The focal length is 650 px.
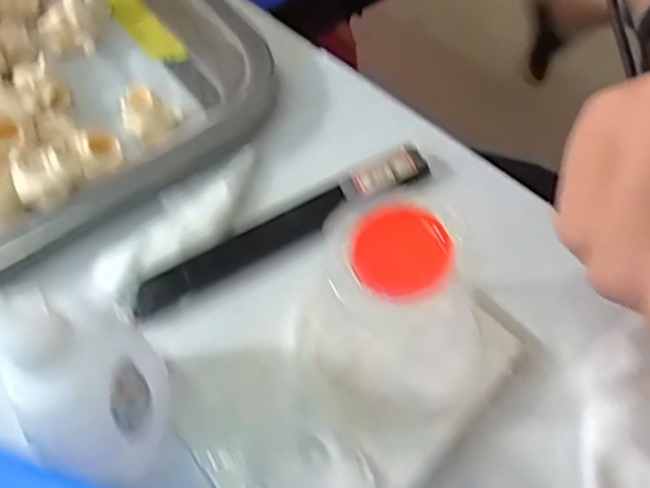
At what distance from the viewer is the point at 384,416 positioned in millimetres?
203

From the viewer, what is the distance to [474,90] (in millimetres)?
1565

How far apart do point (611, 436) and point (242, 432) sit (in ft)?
0.366

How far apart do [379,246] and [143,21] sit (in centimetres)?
21.0

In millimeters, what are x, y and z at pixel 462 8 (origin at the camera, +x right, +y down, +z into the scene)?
(325, -555, 1532)

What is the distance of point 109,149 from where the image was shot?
0.817 ft

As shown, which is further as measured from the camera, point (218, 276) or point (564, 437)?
point (218, 276)

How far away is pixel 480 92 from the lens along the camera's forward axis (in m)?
1.565

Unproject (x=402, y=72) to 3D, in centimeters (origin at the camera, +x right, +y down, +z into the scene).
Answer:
(18.3, -40.7, 154.3)

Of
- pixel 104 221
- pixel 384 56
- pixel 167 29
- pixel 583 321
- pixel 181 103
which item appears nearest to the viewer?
pixel 583 321

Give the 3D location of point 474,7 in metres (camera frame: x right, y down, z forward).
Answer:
(0.355, -0.563, 1.542)

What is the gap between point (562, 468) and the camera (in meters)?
0.204

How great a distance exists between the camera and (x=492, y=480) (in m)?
0.205

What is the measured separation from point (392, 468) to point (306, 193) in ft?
0.348

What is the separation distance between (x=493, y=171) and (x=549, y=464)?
0.371 ft

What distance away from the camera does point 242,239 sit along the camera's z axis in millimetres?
241

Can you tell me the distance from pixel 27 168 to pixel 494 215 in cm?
17.5

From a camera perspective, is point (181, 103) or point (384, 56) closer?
point (181, 103)

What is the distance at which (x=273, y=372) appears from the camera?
0.212m

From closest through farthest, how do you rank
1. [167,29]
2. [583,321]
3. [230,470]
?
[230,470]
[583,321]
[167,29]

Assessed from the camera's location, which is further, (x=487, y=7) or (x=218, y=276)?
(x=487, y=7)

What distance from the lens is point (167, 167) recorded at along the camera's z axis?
0.253m
